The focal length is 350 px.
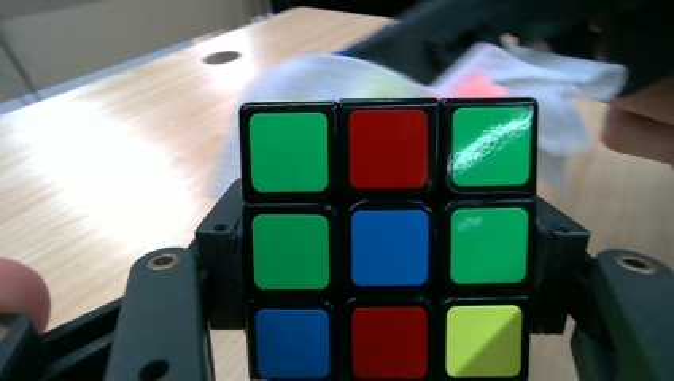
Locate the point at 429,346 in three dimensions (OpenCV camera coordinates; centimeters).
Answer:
(2.0, 3.4, 7.5)

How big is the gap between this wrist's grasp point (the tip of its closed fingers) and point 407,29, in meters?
0.075

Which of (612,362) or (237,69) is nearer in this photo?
(612,362)

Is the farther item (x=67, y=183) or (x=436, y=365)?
(x=67, y=183)

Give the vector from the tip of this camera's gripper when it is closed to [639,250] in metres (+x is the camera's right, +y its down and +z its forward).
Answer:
(0.158, 0.031, 0.078)

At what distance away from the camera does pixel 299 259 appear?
0.075 m

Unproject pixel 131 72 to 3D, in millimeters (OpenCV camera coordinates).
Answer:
(-266, -153, 442)

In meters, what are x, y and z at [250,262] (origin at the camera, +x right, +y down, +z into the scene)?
(-0.019, 0.016, 0.075)

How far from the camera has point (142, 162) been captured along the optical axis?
28.4 centimetres

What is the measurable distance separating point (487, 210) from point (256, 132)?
5.1 cm

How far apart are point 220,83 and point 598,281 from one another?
40.6 centimetres

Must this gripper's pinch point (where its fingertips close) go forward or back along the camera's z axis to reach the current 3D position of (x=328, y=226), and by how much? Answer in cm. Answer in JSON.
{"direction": "back", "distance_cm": 3.8}

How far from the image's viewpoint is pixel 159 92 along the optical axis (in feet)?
1.275

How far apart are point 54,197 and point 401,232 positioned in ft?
0.953

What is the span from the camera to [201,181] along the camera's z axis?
0.854 feet

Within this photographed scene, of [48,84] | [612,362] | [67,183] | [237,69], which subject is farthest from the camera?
[48,84]

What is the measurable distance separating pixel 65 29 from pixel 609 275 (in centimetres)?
164.6

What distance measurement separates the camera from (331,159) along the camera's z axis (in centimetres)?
7.2

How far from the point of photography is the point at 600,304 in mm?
64

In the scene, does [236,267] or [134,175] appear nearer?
[236,267]

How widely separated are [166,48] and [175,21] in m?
0.123

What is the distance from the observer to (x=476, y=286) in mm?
74

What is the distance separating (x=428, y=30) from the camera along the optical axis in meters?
0.141

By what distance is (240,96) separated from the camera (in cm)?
36.7

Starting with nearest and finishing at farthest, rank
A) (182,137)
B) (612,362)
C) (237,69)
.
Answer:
(612,362) → (182,137) → (237,69)

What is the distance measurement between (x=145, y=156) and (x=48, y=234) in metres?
0.091

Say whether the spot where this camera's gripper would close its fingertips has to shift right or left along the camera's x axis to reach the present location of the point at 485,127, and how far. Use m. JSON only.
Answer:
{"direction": "right", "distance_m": 0.020}
